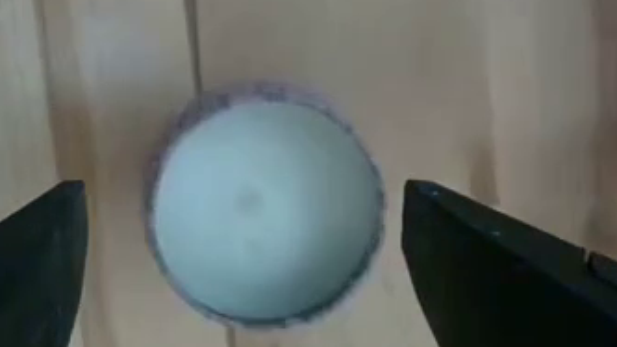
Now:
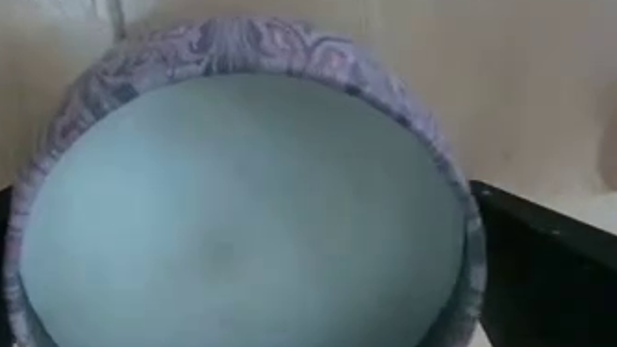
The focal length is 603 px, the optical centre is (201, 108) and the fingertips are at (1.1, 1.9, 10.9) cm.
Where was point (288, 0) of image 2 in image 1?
[288, 71]
